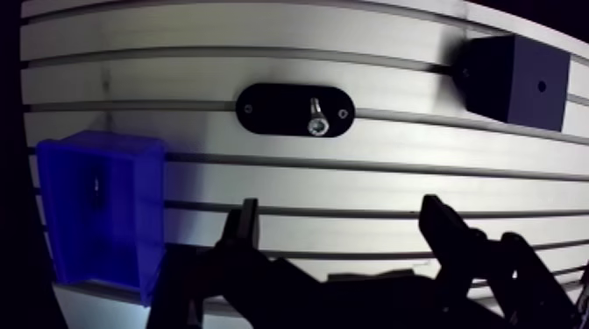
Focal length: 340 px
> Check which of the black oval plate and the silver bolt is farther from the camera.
black oval plate
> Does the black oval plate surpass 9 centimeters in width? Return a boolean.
false
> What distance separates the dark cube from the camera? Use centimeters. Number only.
22.1
